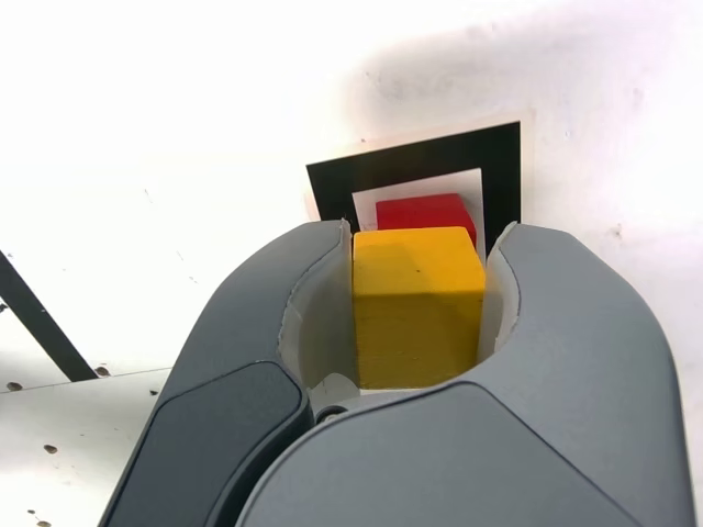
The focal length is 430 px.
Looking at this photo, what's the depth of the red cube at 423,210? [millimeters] Roughly 195 millimeters from the viewpoint.
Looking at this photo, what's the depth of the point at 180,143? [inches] 7.6 inches from the camera.
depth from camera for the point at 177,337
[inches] 10.1 inches, roughly.
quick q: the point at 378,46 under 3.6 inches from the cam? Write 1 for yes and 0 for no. 0
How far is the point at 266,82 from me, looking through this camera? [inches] That's 7.1 inches.
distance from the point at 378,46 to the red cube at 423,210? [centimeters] They're about 7.1 centimeters apart.
